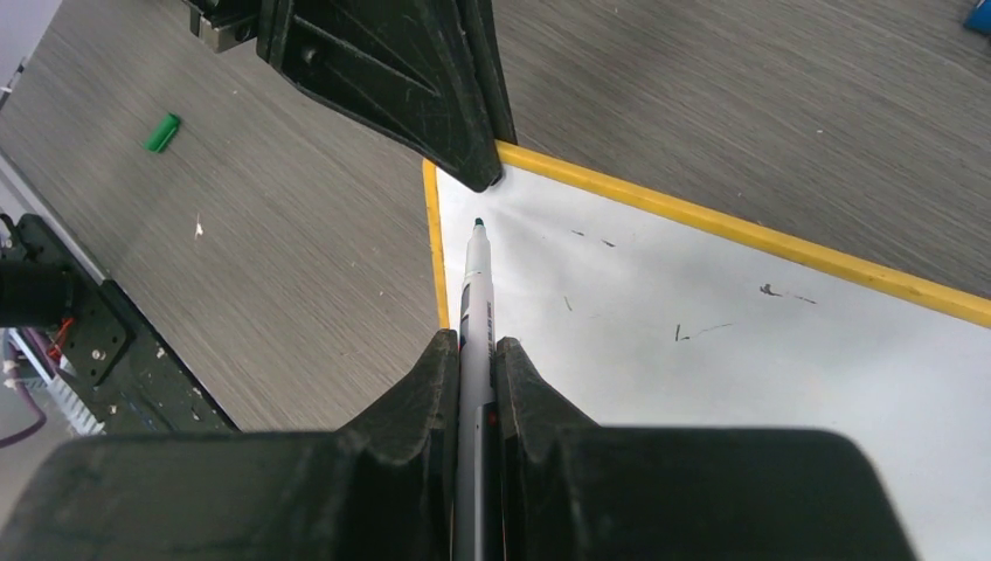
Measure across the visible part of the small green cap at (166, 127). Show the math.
Actual span: about 4.2 cm
Edge pixels: (150, 151), (176, 115)
Span in pixels = sqrt((176 - 150)^2 + (151 - 115)^2) = 44 px
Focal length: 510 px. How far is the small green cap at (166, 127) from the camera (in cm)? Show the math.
Depth = focal length * actual span / span in pixels = 510 * 4.2 / 44 = 48.7 cm
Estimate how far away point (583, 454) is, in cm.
3.6
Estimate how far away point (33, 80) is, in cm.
54.2
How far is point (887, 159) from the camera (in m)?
0.29
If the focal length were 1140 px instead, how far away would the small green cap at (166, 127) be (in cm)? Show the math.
Depth = focal length * actual span / span in pixels = 1140 * 4.2 / 44 = 108.8 cm
